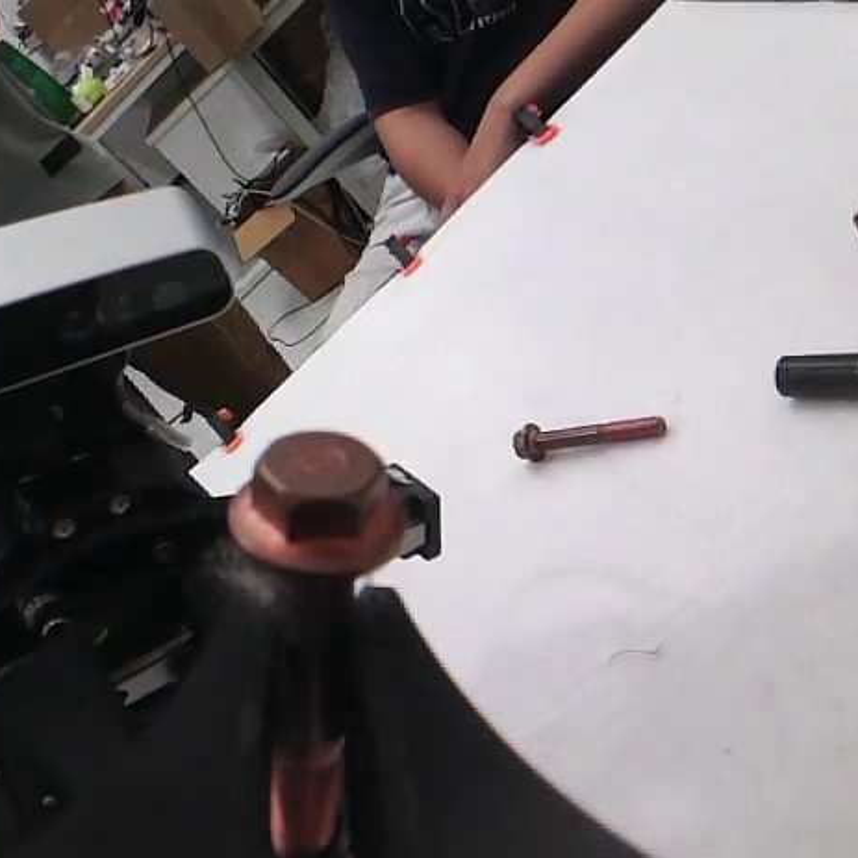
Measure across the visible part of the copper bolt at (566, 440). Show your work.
Actual span ≈ 6.6 cm
Endpoints: (513, 444), (663, 434)
Span in the image = sqrt((663 - 513)^2 + (444 - 434)^2) = 150 px
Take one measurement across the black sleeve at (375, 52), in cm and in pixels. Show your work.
Actual span ≈ 7.6 cm
Endpoints: (350, 62), (414, 37)
Span in the image = sqrt((414 - 350)^2 + (62 - 37)^2) = 69 px
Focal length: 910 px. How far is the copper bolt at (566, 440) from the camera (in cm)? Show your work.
Depth = focal length * actual span / span in the image = 910 * 6.6 / 150 = 40.0 cm
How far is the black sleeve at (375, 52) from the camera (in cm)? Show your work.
Depth = focal length * actual span / span in the image = 910 * 7.6 / 69 = 100.2 cm
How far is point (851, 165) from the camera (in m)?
0.415
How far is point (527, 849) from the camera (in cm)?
6.5
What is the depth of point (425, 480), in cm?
48.1
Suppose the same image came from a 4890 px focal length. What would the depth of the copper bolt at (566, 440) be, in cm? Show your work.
Depth = focal length * actual span / span in the image = 4890 * 6.6 / 150 = 215.2 cm
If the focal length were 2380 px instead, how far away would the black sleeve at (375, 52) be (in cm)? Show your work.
Depth = focal length * actual span / span in the image = 2380 * 7.6 / 69 = 262.1 cm
